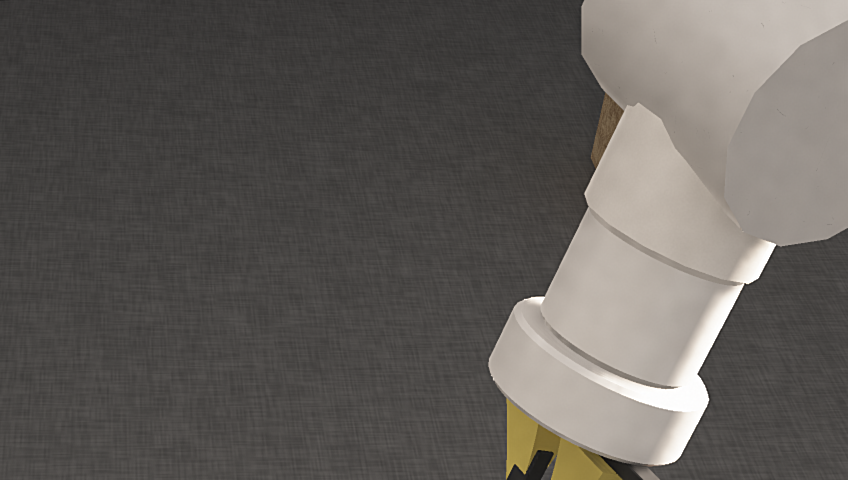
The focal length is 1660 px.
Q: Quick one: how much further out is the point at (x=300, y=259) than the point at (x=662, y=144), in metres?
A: About 2.372 meters further away.
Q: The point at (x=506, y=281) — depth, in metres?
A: Estimated at 2.970 meters.
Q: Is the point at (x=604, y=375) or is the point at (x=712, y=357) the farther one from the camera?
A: The point at (x=712, y=357), it's more distant.
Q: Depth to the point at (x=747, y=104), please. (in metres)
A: About 0.524 meters from the camera.
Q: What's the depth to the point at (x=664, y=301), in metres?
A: 0.578 meters from the camera.
